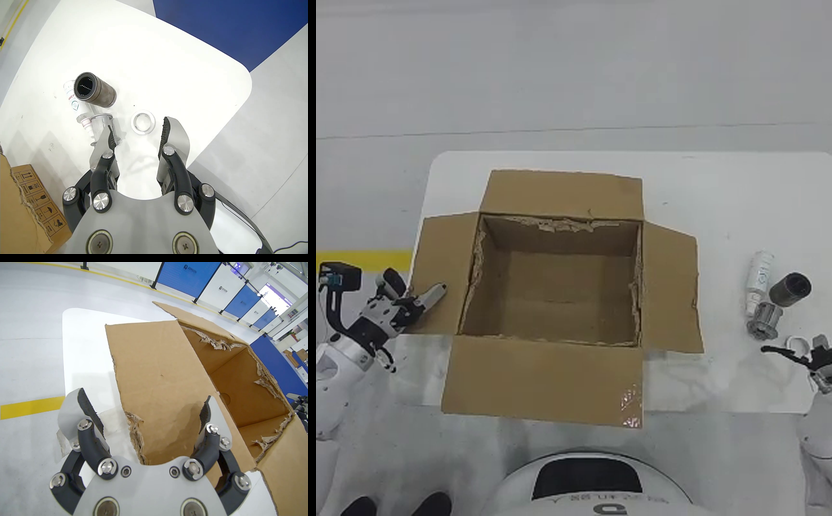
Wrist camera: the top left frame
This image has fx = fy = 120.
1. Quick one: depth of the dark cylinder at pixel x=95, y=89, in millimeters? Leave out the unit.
192
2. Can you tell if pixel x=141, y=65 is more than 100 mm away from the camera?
yep
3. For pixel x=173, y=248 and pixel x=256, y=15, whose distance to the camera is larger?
pixel x=256, y=15
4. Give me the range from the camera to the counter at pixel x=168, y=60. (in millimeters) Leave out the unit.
231
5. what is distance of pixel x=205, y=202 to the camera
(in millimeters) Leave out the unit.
65
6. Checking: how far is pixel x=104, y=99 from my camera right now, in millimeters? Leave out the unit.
224
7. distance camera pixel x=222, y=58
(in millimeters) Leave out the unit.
205
